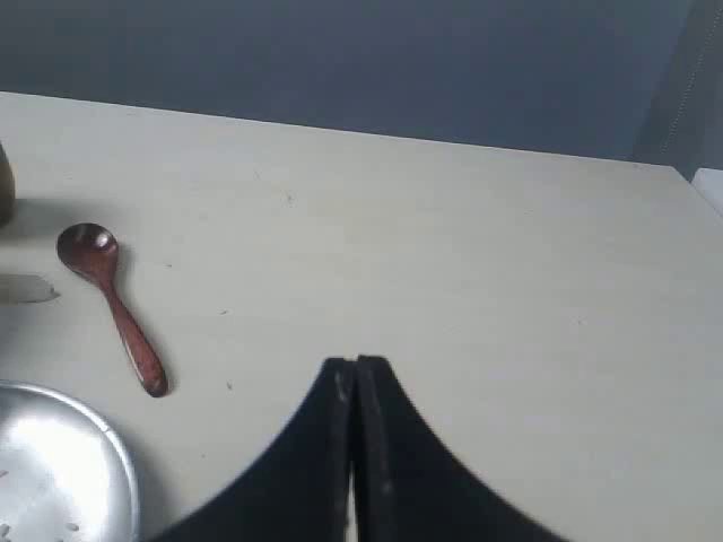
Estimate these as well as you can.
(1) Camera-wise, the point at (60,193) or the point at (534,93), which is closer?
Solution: The point at (60,193).
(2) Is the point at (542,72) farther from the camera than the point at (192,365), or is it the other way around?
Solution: The point at (542,72).
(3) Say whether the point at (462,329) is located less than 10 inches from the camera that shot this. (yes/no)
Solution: No.
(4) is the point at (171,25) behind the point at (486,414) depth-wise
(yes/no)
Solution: Yes.
